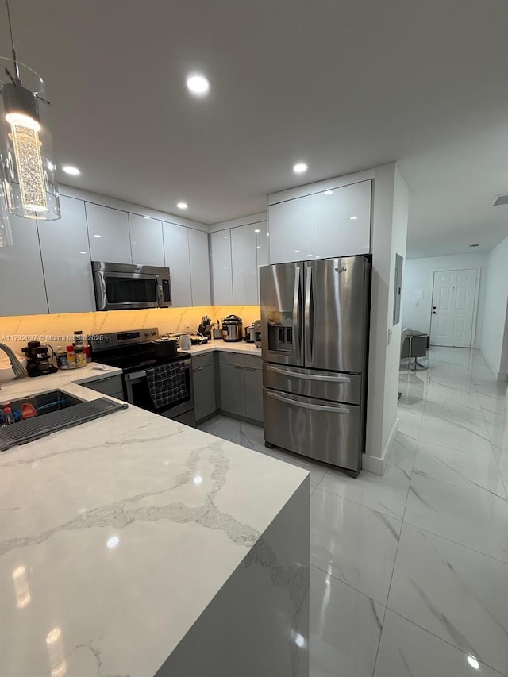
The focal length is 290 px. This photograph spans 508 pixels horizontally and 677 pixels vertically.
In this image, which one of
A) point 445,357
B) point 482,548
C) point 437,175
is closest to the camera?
point 482,548

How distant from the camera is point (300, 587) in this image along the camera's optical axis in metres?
0.96

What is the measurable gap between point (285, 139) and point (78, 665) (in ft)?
7.42

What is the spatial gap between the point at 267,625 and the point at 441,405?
395cm

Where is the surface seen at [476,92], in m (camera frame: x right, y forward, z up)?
(1.10, 1.42, 1.22)

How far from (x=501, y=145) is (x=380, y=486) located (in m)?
2.60

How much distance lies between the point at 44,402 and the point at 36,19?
5.97 feet

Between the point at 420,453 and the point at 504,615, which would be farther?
the point at 420,453

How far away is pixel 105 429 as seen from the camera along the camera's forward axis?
4.18ft

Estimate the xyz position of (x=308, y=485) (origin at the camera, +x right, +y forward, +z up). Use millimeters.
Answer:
(182, 962, -492)

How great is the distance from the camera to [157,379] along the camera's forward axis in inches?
107

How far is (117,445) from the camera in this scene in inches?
44.6

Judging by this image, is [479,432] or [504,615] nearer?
[504,615]

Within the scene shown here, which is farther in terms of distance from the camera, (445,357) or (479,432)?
(445,357)

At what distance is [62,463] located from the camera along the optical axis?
102cm

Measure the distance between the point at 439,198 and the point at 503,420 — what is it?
2673mm

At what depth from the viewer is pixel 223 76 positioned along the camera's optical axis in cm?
128

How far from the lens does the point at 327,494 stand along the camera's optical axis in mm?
2234

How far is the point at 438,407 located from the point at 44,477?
4258 millimetres

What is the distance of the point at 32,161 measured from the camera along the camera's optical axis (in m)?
1.01

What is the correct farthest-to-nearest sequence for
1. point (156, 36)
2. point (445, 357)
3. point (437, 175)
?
1. point (445, 357)
2. point (437, 175)
3. point (156, 36)

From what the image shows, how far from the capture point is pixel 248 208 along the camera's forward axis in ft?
10.4

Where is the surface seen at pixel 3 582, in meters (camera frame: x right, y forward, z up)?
(-0.51, 0.59, -0.50)
